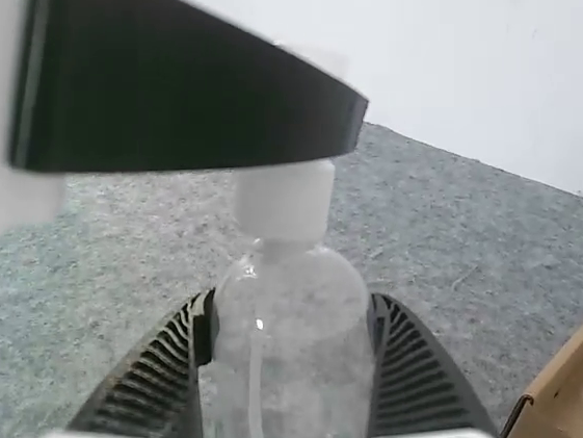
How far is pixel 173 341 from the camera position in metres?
0.111

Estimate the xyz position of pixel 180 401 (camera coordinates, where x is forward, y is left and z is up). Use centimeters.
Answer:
(9.4, 2.2, -3.6)

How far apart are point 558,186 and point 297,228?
414 mm

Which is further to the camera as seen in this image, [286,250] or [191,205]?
[191,205]

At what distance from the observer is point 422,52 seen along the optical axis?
457 mm

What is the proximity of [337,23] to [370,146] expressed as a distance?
0.139 m

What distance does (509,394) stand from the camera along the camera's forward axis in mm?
269

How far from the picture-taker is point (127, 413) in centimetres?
8.8

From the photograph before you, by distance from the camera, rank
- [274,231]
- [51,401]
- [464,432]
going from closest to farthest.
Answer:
[464,432], [274,231], [51,401]

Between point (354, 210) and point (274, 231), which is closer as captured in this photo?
point (274, 231)

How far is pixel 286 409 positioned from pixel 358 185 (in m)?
0.336

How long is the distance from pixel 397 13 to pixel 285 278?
0.415 m

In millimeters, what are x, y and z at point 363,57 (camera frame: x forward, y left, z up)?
(505, -78, 176)

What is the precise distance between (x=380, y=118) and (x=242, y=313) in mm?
448

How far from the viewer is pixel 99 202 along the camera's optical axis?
0.411m

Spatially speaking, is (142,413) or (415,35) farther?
(415,35)

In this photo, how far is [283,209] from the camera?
0.109m

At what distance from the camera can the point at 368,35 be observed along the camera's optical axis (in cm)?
48.7

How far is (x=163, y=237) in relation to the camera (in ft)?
1.221

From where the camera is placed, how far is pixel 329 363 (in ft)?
0.405

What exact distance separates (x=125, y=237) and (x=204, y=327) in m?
0.274

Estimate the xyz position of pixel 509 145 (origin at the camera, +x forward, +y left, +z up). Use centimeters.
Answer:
(44.8, -21.3, 7.2)

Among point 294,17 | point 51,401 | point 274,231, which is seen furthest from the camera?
point 294,17
